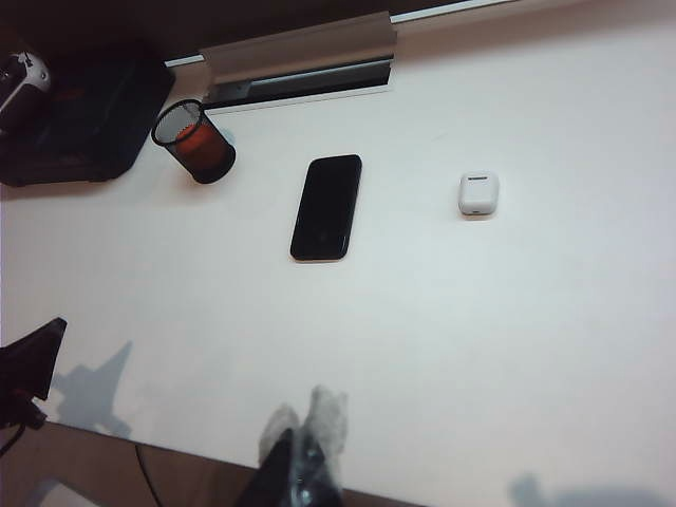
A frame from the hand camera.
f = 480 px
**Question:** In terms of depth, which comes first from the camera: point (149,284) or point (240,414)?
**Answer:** point (240,414)

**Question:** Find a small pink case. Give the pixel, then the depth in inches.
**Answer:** no small pink case in this image

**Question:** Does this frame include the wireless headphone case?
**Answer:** yes

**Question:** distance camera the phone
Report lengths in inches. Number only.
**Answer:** 25.7

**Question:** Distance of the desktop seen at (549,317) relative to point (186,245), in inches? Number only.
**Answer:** 20.3

